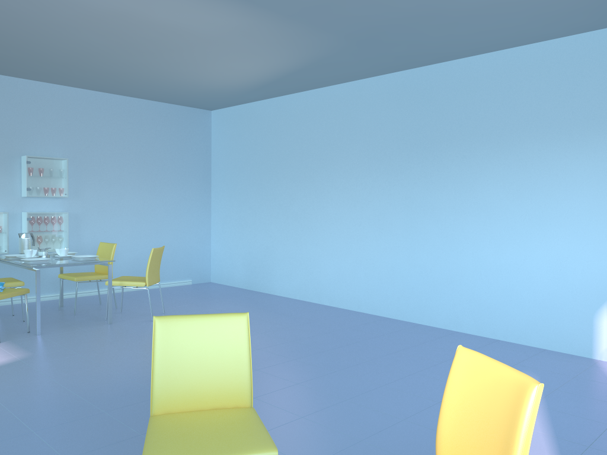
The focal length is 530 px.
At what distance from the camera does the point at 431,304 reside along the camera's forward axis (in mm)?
4918

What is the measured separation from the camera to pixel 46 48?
4.70m

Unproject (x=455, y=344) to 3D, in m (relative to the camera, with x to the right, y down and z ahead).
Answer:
(1.23, 0.95, 4.26)

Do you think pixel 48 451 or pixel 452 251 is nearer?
pixel 48 451

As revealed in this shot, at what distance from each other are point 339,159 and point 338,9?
2.22 m

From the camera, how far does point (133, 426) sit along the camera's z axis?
260 cm

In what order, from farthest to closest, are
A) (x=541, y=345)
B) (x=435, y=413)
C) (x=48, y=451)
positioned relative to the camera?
(x=541, y=345), (x=435, y=413), (x=48, y=451)

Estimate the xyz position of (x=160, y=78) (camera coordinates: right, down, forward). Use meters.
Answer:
(-1.56, -1.63, 5.76)

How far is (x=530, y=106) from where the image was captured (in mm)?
4383

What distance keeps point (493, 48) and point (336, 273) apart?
274 centimetres

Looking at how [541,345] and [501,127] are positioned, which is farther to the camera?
[501,127]

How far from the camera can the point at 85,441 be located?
2.43 m

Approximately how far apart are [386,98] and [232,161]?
2.63 metres

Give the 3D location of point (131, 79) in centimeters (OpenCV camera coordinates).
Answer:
(-189, -164, 580)

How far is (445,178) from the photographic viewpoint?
4.86 m

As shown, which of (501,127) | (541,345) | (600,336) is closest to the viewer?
(600,336)

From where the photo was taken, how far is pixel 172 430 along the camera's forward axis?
5.49 feet

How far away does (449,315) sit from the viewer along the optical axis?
478 cm

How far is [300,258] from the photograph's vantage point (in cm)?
626

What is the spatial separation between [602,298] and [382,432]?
89.2 inches

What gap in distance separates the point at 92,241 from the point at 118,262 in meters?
0.43

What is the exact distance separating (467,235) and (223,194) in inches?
152
